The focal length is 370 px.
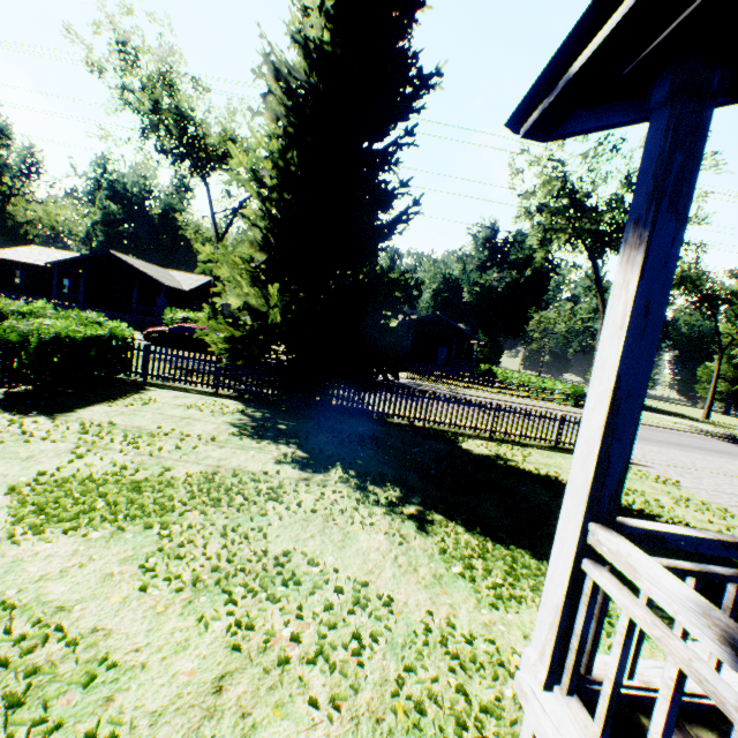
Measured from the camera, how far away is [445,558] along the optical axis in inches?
199

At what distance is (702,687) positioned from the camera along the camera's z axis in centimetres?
133

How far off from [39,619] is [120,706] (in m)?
1.18

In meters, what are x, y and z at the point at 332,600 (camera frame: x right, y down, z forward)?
(-0.39, 2.50, 3.99)

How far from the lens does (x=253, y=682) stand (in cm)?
294

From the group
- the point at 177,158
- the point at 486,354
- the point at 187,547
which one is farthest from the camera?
the point at 486,354

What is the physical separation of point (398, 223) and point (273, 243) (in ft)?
12.9

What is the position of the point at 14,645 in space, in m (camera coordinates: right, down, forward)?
(-2.78, 2.16, 2.89)

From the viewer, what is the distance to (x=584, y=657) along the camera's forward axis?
7.22 ft

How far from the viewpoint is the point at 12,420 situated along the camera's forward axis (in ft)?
24.0

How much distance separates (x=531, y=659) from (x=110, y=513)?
5062 mm

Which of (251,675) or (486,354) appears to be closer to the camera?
(251,675)

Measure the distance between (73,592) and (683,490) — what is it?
14228 mm

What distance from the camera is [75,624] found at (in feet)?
10.4

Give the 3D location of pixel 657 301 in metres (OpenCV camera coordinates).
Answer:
(1.50, -0.35, 1.92)

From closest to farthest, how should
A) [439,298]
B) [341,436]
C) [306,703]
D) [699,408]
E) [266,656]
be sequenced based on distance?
[306,703], [266,656], [341,436], [439,298], [699,408]

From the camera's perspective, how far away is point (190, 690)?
2.80m

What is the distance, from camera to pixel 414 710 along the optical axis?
2.94m

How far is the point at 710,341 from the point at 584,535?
340ft

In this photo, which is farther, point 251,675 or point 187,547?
point 187,547

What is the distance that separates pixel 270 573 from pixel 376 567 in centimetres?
134

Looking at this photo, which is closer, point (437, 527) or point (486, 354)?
point (437, 527)

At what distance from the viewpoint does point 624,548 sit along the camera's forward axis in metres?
1.78
